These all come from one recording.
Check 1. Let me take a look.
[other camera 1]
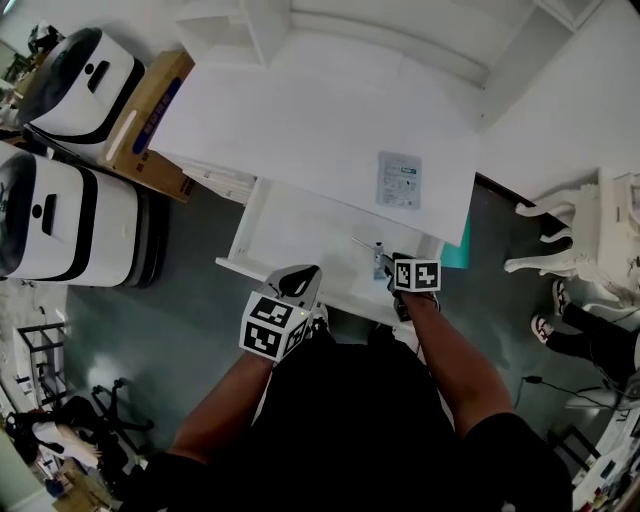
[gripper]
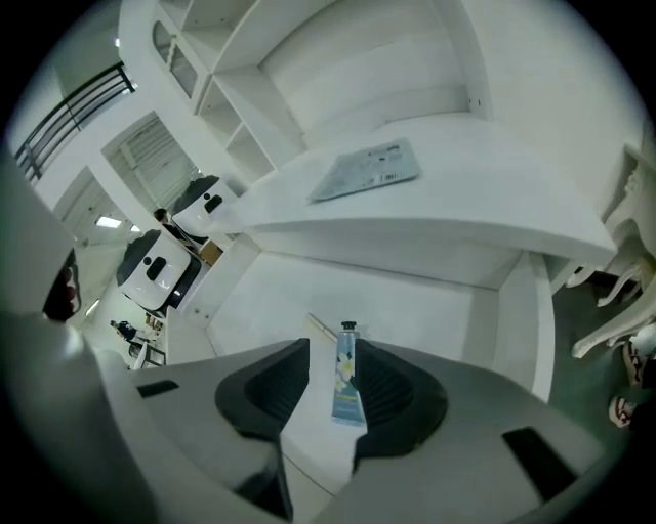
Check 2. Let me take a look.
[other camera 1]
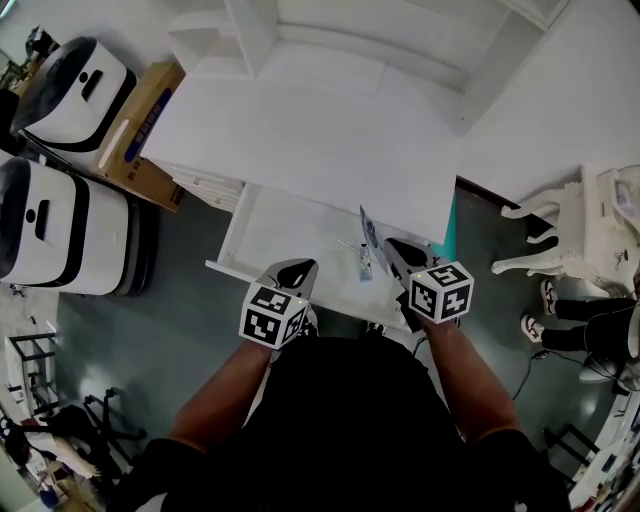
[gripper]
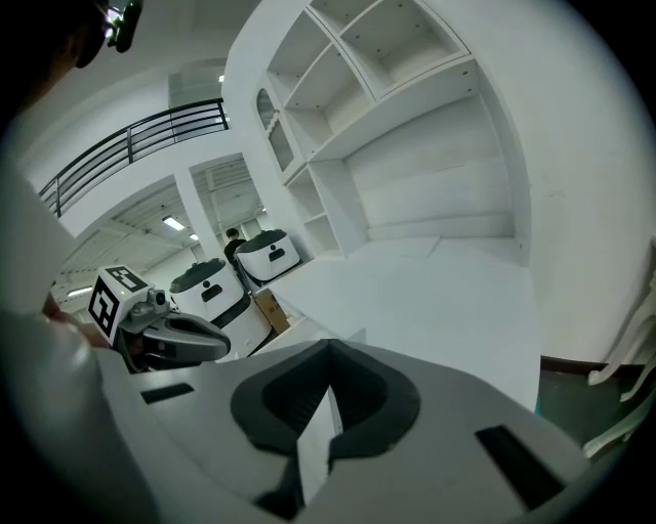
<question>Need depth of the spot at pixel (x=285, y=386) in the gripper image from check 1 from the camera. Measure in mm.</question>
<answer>72 mm</answer>
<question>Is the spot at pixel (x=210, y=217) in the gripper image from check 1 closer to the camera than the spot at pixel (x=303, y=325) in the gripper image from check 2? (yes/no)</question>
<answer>no</answer>
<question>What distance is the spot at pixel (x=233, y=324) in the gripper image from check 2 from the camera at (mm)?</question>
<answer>1088 mm</answer>
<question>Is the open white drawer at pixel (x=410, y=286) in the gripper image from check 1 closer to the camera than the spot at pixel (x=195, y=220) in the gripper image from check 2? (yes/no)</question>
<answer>yes</answer>
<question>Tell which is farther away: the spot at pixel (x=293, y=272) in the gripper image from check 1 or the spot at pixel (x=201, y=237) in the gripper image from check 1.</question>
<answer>the spot at pixel (x=201, y=237) in the gripper image from check 1</answer>
